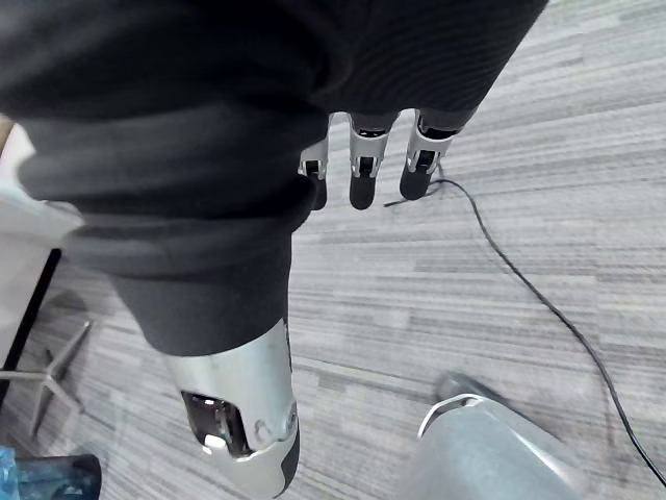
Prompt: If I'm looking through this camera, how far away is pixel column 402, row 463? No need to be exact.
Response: about 542 mm

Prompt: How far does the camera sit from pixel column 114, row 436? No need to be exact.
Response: about 981 mm

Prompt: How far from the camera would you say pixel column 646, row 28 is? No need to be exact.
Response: about 587 mm

